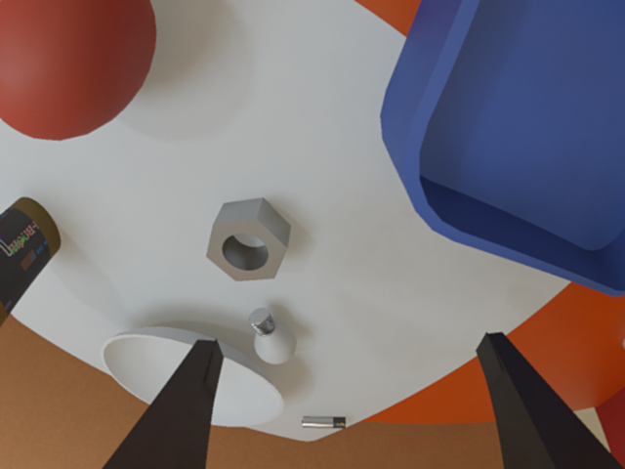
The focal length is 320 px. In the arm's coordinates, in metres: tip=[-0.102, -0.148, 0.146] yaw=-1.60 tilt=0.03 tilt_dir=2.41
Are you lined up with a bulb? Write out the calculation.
Bulb: pixel (272, 337)
Spot straight below the gripper: (346, 235)
Offset right in the image ≈ -0.045 m
Offset up in the image ≈ -0.066 m
Image right, in the arm's axes = (cos(yaw), sin(yaw)) = (cos(-1.60), sin(-1.60)) = (-0.029, -1.000)
Image up, in the arm's axes = (-sin(yaw), cos(yaw)) = (1.000, -0.029)
Move = offset right * image right + offset up * image up = -0.045 * (-0.029, -1.000) + (-0.066) * (1.000, -0.029) = (-0.065, 0.047) m
New position = tip + move = (-0.102, -0.148) + (-0.065, 0.047) = (-0.167, -0.101) m
Length of the move = sqrt((-0.065)^2 + 0.047^2) = 0.080 m
Lined up (within 0.02 m)? 0.080 >= 0.02, so no
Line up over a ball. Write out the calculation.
Ball: pixel (71, 63)
Spot straight below the gripper: (346, 235)
Offset right in the image ≈ -0.086 m
Offset up in the image ≈ 0.107 m
Image right, in the arm's axes = (cos(yaw), sin(yaw)) = (cos(-1.60), sin(-1.60)) = (-0.029, -1.000)
Image up, in the arm's axes = (-sin(yaw), cos(yaw)) = (1.000, -0.029)
Move = offset right * image right + offset up * image up = -0.086 * (-0.029, -1.000) + 0.107 * (1.000, -0.029) = (0.109, 0.083) m
New position = tip + move = (-0.102, -0.148) + (0.109, 0.083) = (0.007, -0.065) m
Length of the move = sqrt(0.109^2 + 0.083^2) = 0.137 m
Lined up to begin with (within 0.02 m)? 0.137 >= 0.02, so no
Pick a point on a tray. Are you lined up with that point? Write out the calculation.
Tray: pixel (517, 131)
Spot straight below the gripper: (346, 235)
Offset right in the image ≈ 0.083 m
Offset up in the image ≈ 0.067 m
Image right, in the arm's axes = (cos(yaw), sin(yaw)) = (cos(-1.60), sin(-1.60)) = (-0.029, -1.000)
Image up, in the arm's axes = (-sin(yaw), cos(yaw)) = (1.000, -0.029)
Move = offset right * image right + offset up * image up = 0.083 * (-0.029, -1.000) + 0.067 * (1.000, -0.029) = (0.065, -0.085) m
New position = tip + move = (-0.102, -0.148) + (0.065, -0.085) = (-0.037, -0.233) m
Length of the move = sqrt(0.065^2 + (-0.085)^2) = 0.107 m
Lined up (within 0.02 m)? 0.107 >= 0.02, so no
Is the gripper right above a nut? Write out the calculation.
Nut: pixel (241, 254)
Spot straight below the gripper: (346, 235)
Offset right in the image ≈ -0.059 m
Offset up in the image ≈ -0.008 m
Image right, in the arm's axes = (cos(yaw), sin(yaw)) = (cos(-1.60), sin(-1.60)) = (-0.029, -1.000)
Image up, in the arm's axes = (-sin(yaw), cos(yaw)) = (1.000, -0.029)
Move = offset right * image right + offset up * image up = -0.059 * (-0.029, -1.000) + (-0.008) * (1.000, -0.029) = (-0.006, 0.059) m
New position = tip + move = (-0.102, -0.148) + (-0.006, 0.059) = (-0.108, -0.089) m
Length of the move = sqrt((-0.006)^2 + 0.059^2) = 0.059 m
Lined up (within 0.02 m)? 0.059 >= 0.02, so no
